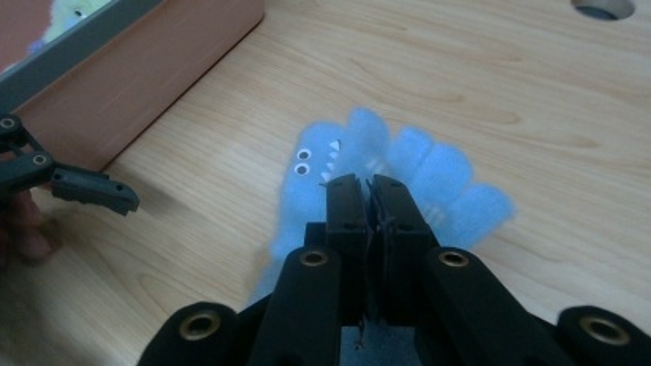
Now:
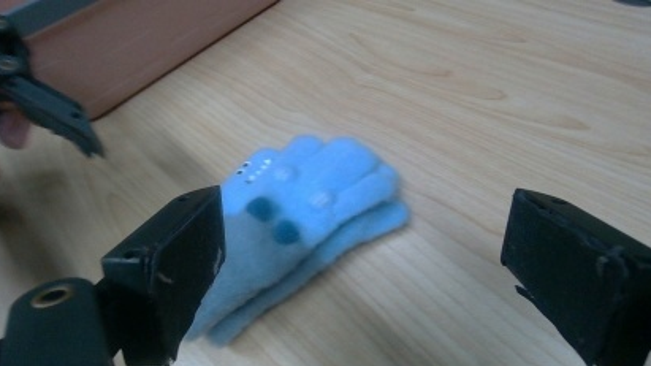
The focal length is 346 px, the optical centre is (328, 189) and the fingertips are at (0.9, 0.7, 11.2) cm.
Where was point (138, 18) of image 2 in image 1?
[128, 67]
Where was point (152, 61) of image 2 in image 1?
[143, 108]
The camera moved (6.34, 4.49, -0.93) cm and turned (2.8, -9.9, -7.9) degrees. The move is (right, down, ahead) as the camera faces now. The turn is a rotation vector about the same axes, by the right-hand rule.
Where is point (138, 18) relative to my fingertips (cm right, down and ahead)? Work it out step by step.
In image 1: (128, 67)
Lens distortion: small
Without the rotation = (128, 67) rotated by (-2.8, 9.9, 7.9) degrees = (219, 74)
Parallax in x = 219 - 138 = 81 px
Pixels from centre = 219 - 328 = -109 px
Depth = (focal length × move right - pixels from centre × move ahead) / parallax = (346 × 6.34 - (-109) × (-0.93)) / 81 = (2193.64 - 101.37) / 81 = 2092.27 / 81 = 25.8 cm
Right of the camera ≈ -14.4 cm
Down from the camera ≈ -13.0 cm
From the fingertips = (right, down, depth) - fingertips = (-14.4, -13.0, 25.8) - (0.9, 0.7, 11.2) = (-15.3, -13.7, 14.6) cm
If I closed now, would that point be between the fingertips? no
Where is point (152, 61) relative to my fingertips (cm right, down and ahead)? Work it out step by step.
In image 1: (143, 108)
Lens distortion: small
Without the rotation = (143, 108) rotated by (-2.8, 9.9, 7.9) degrees = (226, 112)
Parallax in x = 226 - 152 = 74 px
Pixels from centre = 226 - 328 = -102 px
Depth = (focal length × move right - pixels from centre × move ahead) / parallax = (346 × 6.34 - (-102) × (-0.93)) / 74 = (2193.64 - 94.86) / 74 = 2098.78 / 74 = 28.4 cm
Right of the camera ≈ -14.6 cm
Down from the camera ≈ -10.7 cm
From the fingertips = (right, down, depth) - fingertips = (-14.6, -10.7, 28.4) - (0.9, 0.7, 11.2) = (-15.5, -11.4, 17.2) cm
If I closed now, would that point be between the fingertips? no
